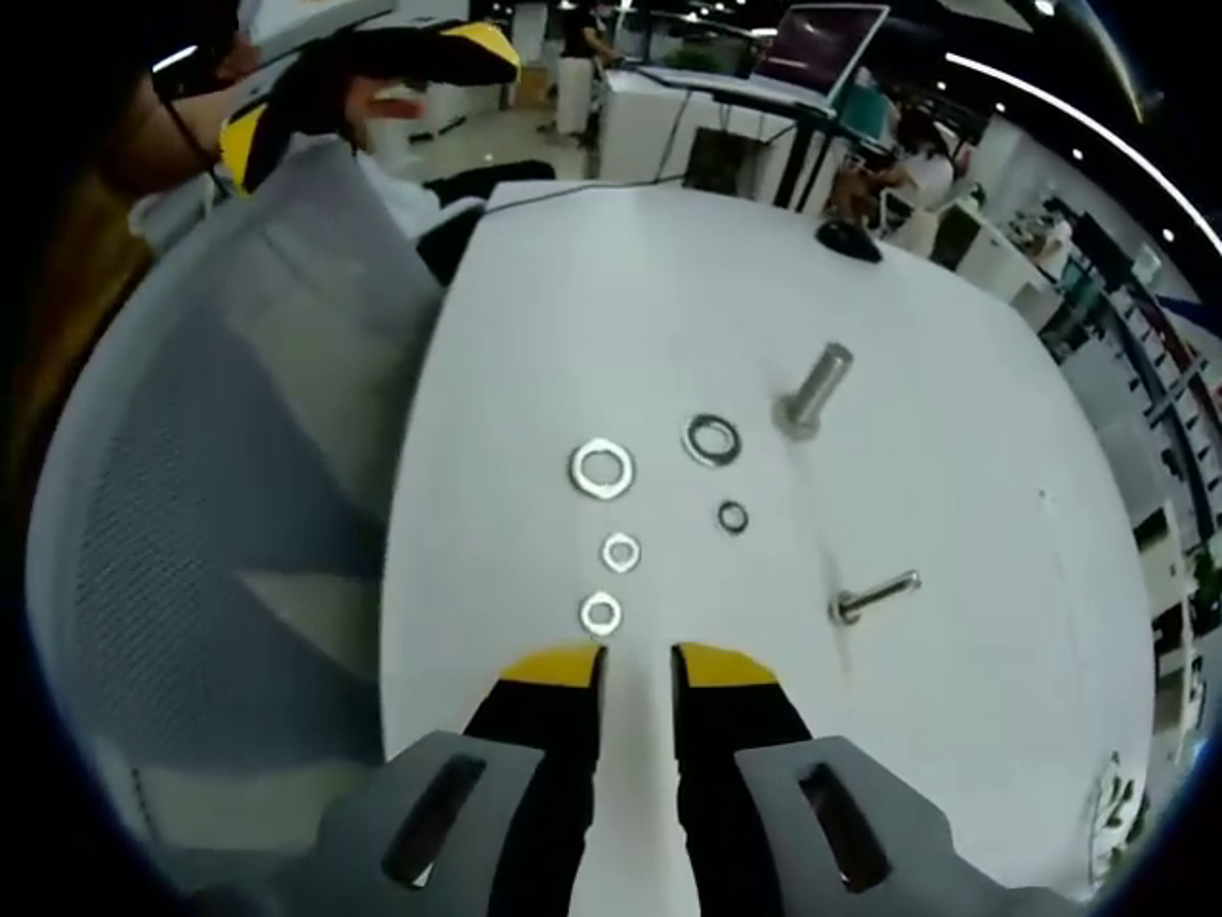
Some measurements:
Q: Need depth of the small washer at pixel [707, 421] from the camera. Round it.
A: 24 cm
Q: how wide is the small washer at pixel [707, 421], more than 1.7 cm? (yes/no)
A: yes
